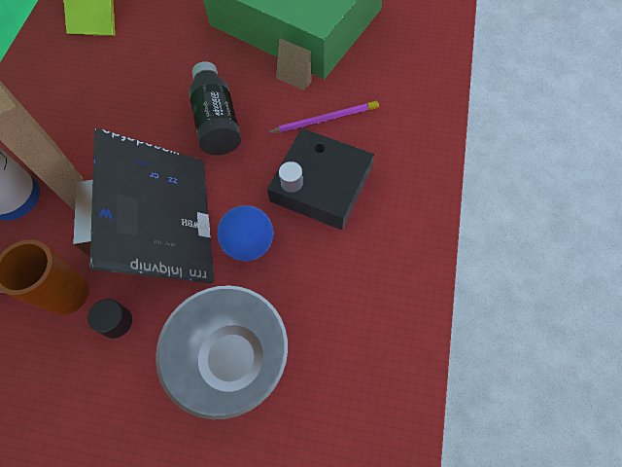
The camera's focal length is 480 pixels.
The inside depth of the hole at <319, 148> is 1.1 cm.
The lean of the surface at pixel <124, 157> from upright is 46°.
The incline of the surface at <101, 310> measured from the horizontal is 0°.
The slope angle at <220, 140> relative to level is 90°.
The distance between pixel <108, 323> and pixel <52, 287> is 5.9 cm.
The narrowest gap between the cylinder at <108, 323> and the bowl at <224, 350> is 5.3 cm.
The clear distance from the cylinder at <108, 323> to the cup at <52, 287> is 2.4 cm.
